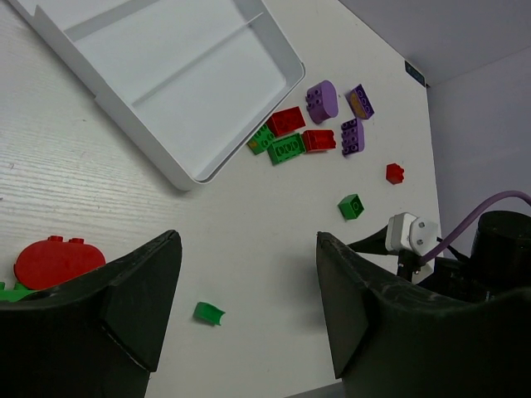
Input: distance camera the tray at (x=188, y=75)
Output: About 392 mm
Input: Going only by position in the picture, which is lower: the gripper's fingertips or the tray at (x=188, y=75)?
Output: The gripper's fingertips
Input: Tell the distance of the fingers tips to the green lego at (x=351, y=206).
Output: About 413 mm
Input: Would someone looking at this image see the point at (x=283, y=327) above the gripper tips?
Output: No
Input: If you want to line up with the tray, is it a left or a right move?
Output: Left
